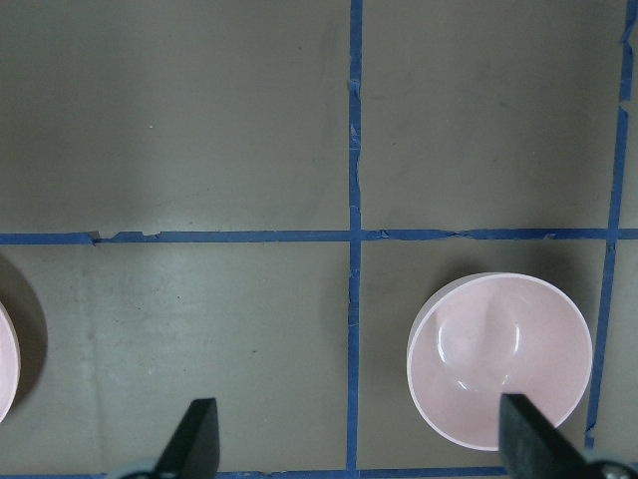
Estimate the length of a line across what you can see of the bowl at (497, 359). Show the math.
Real size ≈ 15.0 cm
Edge pixels: (410, 391), (585, 321)
Size in the image = √((585 − 410)² + (391 − 321)²) = 188 px
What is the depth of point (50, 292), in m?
0.41
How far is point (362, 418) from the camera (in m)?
0.44
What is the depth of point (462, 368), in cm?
43.1
